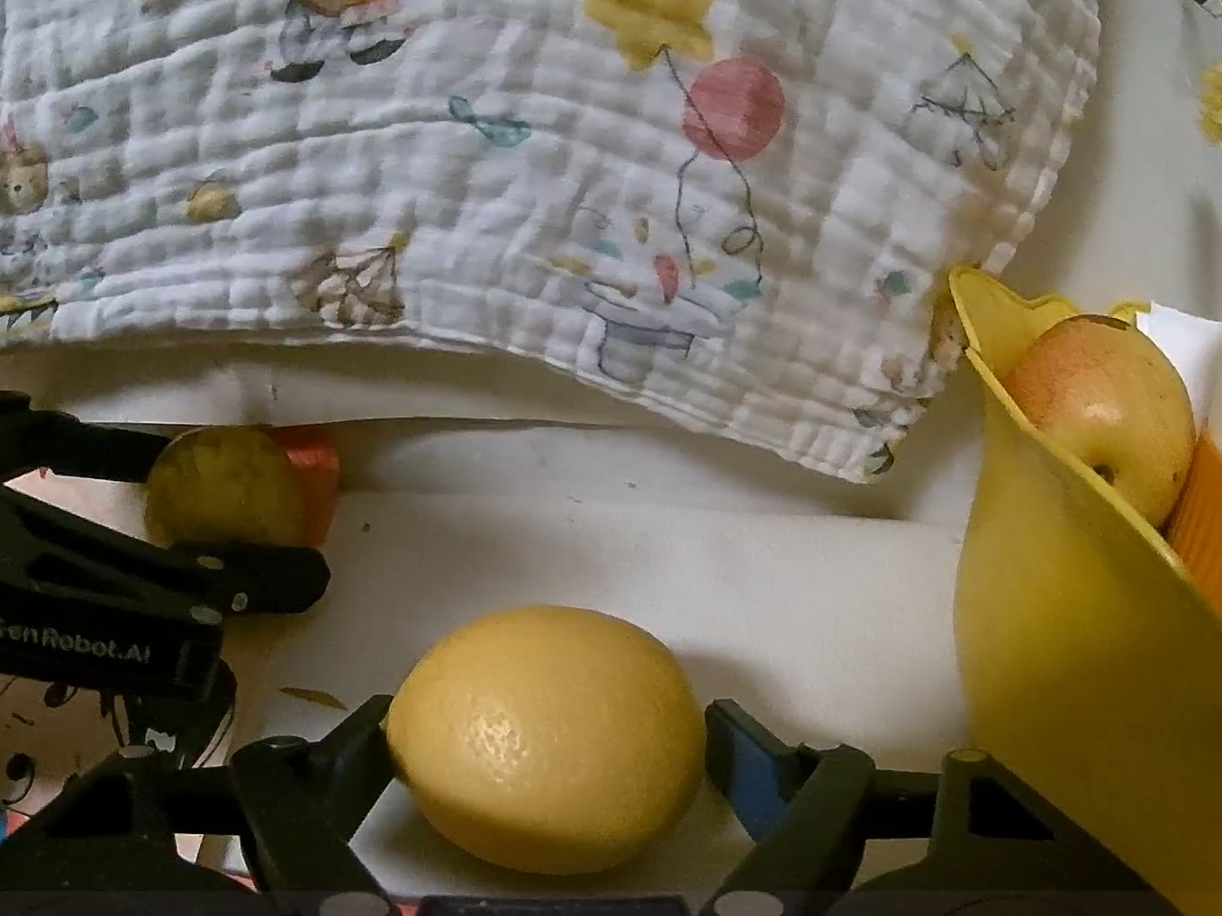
Fingers open to 9 centimeters. Is the yellow lemon too wide for them? (yes/no) No
Quick one: in the image, is the tilted yellow bowl @ (1086,653) right of the yellow lemon or left of it? Right
In the image, should the blotched fruit @ (220,482) move up or down to reach the yellow lemon? Down
Compared to the yellow lemon, is the reddish apple more to the left or to the right in this photo? Right
Hey, the place where the blotched fruit @ (220,482) is: how would the tilted yellow bowl @ (1086,653) have to move to get there, in the camera's left/right, up/down and forward/back? Give it in cm. 18.8 centimeters left / 3.8 centimeters up / 7.9 centimeters forward
Does the blotched fruit @ (220,482) have to move farther from or closer to the camera to get to the yellow lemon? Closer
Relative to the camera, is the reddish apple closer or farther than the blotched fruit @ (220,482)? Closer
To put the reddish apple at the yellow lemon, which way in the frame must it move? Answer with up or down. Down
